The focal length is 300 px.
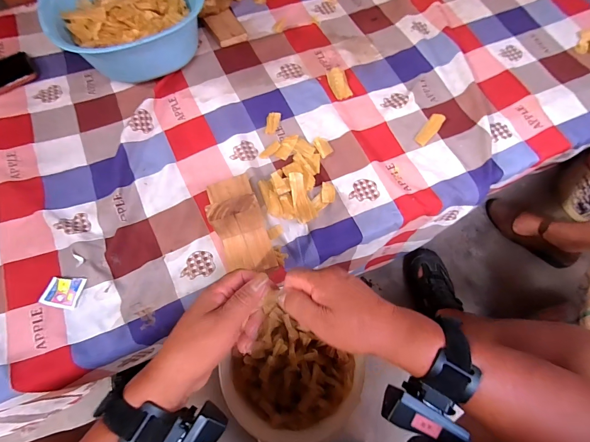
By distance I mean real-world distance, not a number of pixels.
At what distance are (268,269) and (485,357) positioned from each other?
0.875 ft

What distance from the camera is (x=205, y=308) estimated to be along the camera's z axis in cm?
29.2

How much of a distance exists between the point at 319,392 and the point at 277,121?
501 mm

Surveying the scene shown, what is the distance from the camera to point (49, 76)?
587 millimetres

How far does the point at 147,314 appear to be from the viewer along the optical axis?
426mm

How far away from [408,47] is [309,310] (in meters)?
0.59

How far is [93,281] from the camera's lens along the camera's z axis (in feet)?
1.45

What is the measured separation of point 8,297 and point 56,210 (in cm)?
13.8

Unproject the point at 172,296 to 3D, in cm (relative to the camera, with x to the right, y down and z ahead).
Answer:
(-17.7, 10.9, 43.7)

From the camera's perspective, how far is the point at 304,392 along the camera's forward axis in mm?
554

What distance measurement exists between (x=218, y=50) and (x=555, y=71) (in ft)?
2.16

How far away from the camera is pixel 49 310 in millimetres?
423

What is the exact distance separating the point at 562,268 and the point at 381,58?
72.8cm

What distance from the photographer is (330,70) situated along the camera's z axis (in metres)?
0.59

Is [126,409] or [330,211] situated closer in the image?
[126,409]

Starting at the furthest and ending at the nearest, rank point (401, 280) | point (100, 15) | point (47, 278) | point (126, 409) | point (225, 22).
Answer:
point (401, 280), point (225, 22), point (100, 15), point (47, 278), point (126, 409)

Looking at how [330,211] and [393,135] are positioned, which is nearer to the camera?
[330,211]

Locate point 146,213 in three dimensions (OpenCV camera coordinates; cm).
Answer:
(-23.7, -1.2, 48.3)

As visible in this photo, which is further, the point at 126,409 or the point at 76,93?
the point at 76,93

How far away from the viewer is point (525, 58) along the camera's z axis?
59.5cm

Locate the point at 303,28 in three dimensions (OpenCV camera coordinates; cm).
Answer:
(1.7, -40.1, 63.0)

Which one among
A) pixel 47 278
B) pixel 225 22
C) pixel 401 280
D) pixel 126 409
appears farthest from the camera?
pixel 401 280

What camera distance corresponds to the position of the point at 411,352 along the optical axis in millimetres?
263
